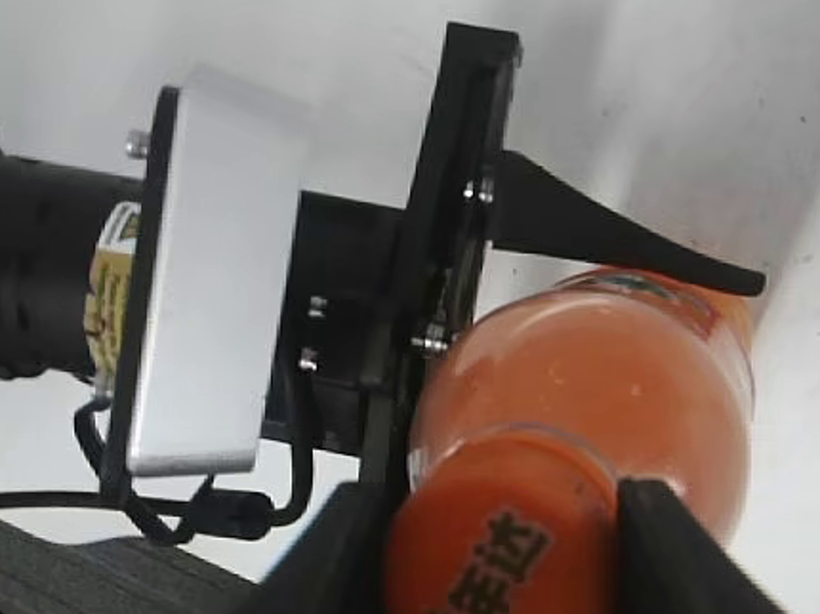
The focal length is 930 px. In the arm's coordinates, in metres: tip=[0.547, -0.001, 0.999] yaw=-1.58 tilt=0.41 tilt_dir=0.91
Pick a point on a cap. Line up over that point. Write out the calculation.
Cap: pixel (500, 580)
Spot straight below the gripper: (504, 552)
Gap right in the image ≈ 0.004 m
Gap up in the image ≈ 0.003 m
Image right, in the arm's axes = (cos(yaw), sin(yaw)) = (cos(-1.58), sin(-1.58)) = (-0.009, -1.000)
Image up, in the arm's axes = (-sin(yaw), cos(yaw)) = (1.000, -0.009)
Move = gap right × image right + gap up × image up = 0.004 × (-0.009, -1.000) + 0.003 × (1.000, -0.009) = (0.003, -0.004) m
Target = tip + move = (0.547, -0.001) + (0.003, -0.004) = (0.550, -0.005) m
Length of the move = √(0.003² + (-0.004)²) = 0.005 m
Lined up before moving (within 0.02 m)? 0.005 < 0.02, so yes
